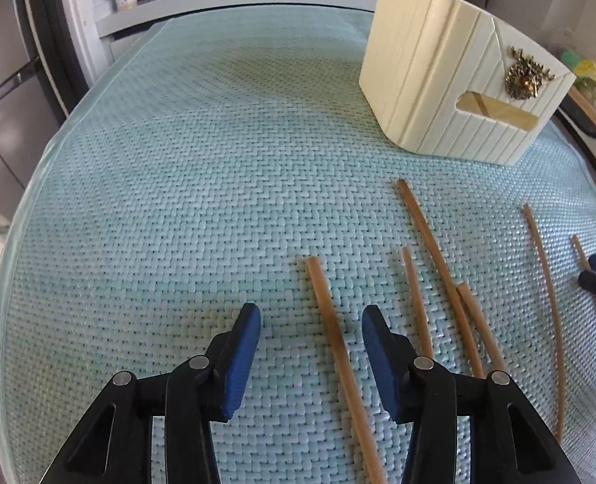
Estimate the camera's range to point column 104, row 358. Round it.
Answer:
I'd estimate 11 centimeters.
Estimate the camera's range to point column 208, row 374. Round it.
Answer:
I'd estimate 7 centimeters.
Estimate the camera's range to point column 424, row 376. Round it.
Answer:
I'd estimate 7 centimeters.
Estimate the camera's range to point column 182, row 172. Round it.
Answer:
I'd estimate 17 centimeters.
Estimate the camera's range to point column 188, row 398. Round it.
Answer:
I'd estimate 6 centimeters.
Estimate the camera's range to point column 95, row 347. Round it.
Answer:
I'd estimate 11 centimeters.
